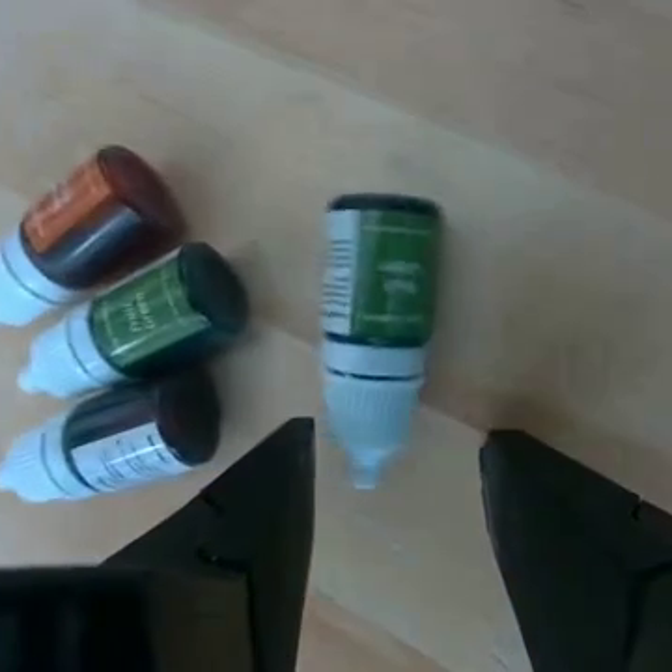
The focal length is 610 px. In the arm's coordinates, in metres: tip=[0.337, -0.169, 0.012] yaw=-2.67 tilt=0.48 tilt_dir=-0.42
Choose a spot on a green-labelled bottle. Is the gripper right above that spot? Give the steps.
Green-labelled bottle: at (379, 308)
Going straight down, the gripper lands at: (406, 447)
Gap right in the picture ≈ 0.000 m
Gap up in the picture ≈ 0.024 m
Picture right, in the arm's axes = (cos(yaw), sin(yaw)) = (cos(-2.67), sin(-2.67)) = (-0.891, -0.454)
Picture up, in the arm's axes = (-sin(yaw), cos(yaw)) = (0.454, -0.891)
Move = gap right * picture right + gap up * picture up = 0.000 * (-0.891, -0.454) + 0.024 * (0.454, -0.891) = (0.011, -0.021) m
Goal = tip + move = (0.337, -0.169) + (0.011, -0.021) = (0.348, -0.190) m
Distance to move = sqrt(0.011^2 + (-0.021)^2) = 0.024 m
Lined up (within 0.02 m)? 0.024 >= 0.02, so no
